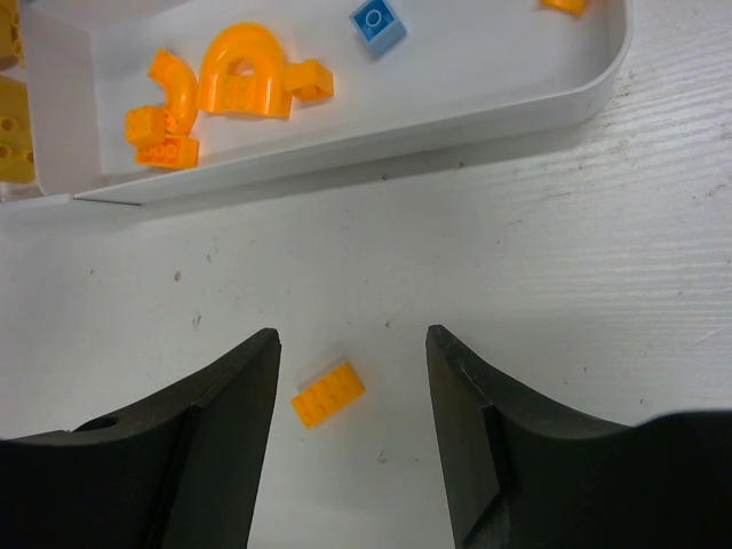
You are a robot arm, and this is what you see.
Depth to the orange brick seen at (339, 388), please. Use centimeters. 20.0 centimeters
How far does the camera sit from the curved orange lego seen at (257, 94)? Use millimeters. 204 millimeters
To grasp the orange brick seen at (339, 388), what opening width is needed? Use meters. 0.016 meters
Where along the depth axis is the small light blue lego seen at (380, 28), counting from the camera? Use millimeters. 180 millimeters
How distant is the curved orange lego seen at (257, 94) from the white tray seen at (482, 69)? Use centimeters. 9.9 centimeters
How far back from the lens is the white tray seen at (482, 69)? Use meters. 0.173 meters
